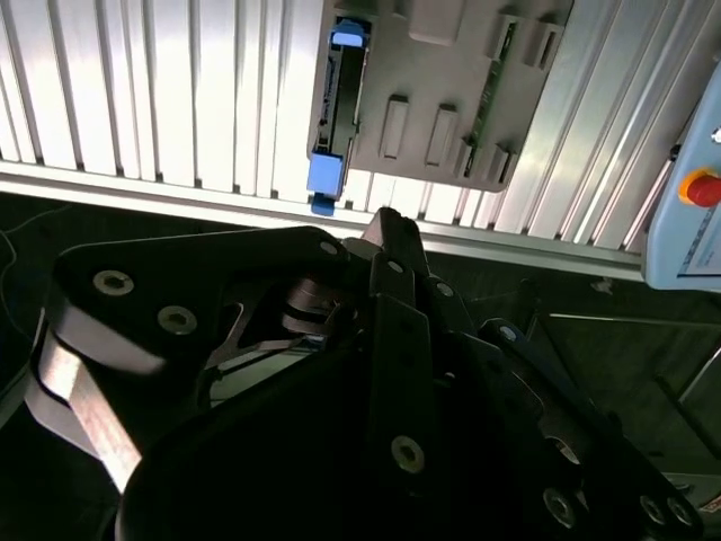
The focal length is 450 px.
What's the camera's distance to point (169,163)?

0.45 meters

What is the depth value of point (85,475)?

2.11 meters

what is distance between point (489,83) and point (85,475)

2.51 meters

